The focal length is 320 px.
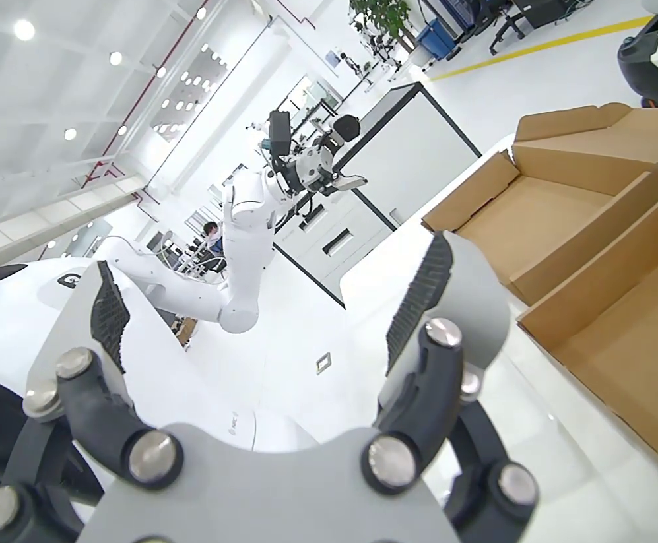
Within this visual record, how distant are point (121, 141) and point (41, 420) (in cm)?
678.4

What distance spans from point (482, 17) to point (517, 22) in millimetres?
394

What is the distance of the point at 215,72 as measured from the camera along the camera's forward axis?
5032mm

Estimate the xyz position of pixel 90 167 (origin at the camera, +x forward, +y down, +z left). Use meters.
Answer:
(5.012, -1.879, 4.402)

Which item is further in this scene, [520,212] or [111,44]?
[111,44]

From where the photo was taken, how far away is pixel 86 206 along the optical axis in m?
4.844

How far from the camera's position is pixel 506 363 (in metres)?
0.453

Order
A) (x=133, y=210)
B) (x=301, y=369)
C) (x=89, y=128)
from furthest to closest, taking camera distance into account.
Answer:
(x=133, y=210) → (x=89, y=128) → (x=301, y=369)

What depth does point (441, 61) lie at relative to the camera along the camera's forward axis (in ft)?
15.015

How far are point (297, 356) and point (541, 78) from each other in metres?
2.803

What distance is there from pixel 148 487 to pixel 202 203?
6.189 meters

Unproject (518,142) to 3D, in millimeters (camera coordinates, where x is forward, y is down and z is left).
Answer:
(665, -257, -377)

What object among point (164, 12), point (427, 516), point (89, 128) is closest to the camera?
point (427, 516)

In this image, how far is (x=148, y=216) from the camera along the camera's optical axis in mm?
5427

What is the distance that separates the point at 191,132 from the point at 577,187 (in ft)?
19.632

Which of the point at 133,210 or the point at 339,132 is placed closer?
the point at 339,132

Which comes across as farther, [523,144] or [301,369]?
[301,369]

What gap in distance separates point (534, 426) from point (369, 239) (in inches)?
32.80

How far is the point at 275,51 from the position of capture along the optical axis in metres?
5.043

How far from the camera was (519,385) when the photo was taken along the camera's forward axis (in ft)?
1.386

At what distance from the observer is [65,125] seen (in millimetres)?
3957

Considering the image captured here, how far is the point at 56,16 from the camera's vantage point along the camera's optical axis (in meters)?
2.772

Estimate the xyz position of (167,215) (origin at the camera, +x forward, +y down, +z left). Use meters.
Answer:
(5.516, -1.022, 3.086)
